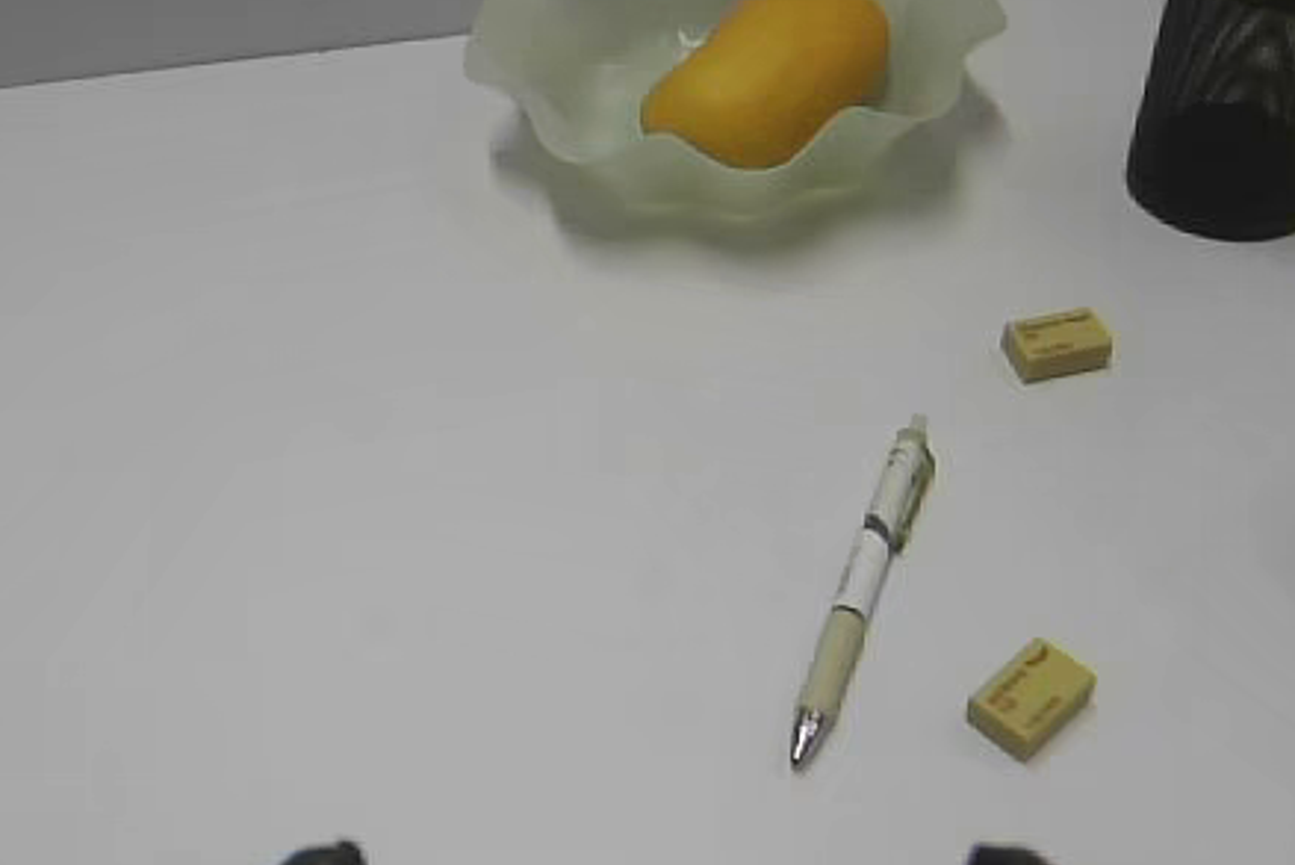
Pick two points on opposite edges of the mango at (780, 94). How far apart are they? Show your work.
Physical size ≈ 5.8 cm
Edges: (725, 17), (812, 137)
Apparent size = √((812 − 725)² + (137 − 17)²) = 148 px
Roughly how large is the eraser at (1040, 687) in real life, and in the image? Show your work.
Physical size ≈ 3.1 cm
Edges: (992, 736), (1069, 659)
Apparent size = √((1069 − 992)² + (736 − 659)²) = 109 px
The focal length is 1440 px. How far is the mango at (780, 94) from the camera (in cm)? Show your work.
Distance = focal length × physical size / apparent size = 1440 × 5.8 / 148 = 56.4 cm
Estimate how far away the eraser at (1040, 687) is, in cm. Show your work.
Distance = focal length × physical size / apparent size = 1440 × 3.1 / 109 = 41.0 cm
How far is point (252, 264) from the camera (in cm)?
56.1
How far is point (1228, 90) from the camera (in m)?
0.509
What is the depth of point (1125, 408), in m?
0.487
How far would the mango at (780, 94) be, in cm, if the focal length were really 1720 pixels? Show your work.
Distance = focal length × physical size / apparent size = 1720 × 5.8 / 148 = 67.4 cm
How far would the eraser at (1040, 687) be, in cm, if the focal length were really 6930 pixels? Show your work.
Distance = focal length × physical size / apparent size = 6930 × 3.1 / 109 = 197.1 cm
